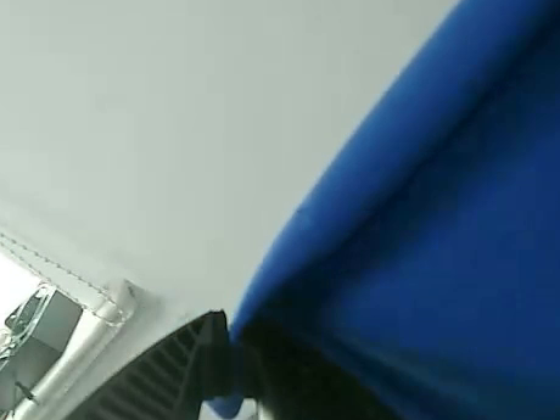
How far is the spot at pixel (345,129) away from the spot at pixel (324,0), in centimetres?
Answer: 13 centimetres
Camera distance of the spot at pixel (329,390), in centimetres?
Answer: 10 centimetres
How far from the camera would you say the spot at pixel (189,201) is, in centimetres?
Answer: 62 centimetres
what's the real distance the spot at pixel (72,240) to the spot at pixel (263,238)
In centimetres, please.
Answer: 23 centimetres
